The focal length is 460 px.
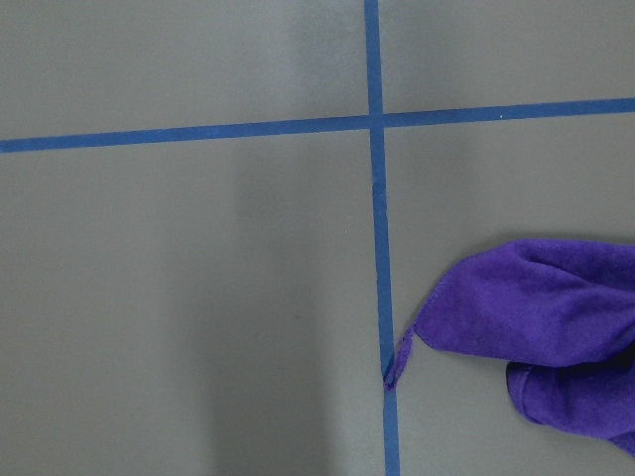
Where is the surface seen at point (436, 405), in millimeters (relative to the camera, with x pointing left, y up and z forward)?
(-81, -117, 318)

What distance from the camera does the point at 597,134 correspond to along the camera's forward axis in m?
0.316

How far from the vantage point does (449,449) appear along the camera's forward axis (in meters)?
0.316

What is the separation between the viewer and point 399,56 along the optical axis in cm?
32.8

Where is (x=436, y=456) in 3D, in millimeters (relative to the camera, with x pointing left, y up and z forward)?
(-81, -152, 316)

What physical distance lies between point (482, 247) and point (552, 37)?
15.5 centimetres

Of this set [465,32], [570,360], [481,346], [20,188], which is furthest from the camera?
[20,188]

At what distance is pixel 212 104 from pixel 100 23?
4.35 inches

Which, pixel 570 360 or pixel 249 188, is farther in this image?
pixel 249 188

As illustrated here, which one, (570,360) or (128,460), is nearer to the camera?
(570,360)

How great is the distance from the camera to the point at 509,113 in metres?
0.320

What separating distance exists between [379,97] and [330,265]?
12.5cm

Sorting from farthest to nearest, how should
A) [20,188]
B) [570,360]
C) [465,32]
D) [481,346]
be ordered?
[20,188]
[465,32]
[481,346]
[570,360]

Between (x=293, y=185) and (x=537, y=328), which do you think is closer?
(x=537, y=328)

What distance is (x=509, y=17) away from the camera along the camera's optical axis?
1.060 feet

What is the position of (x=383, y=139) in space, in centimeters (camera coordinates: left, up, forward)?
(-4.6, 6.9, 32.7)

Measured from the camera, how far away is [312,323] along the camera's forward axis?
12.84 inches

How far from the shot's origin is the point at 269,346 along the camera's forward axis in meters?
0.328

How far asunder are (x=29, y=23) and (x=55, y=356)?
10.15 inches

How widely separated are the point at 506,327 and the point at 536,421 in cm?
7.2

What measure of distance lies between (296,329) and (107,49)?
255mm

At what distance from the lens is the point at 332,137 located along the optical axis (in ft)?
1.083

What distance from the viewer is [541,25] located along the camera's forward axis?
0.321 m
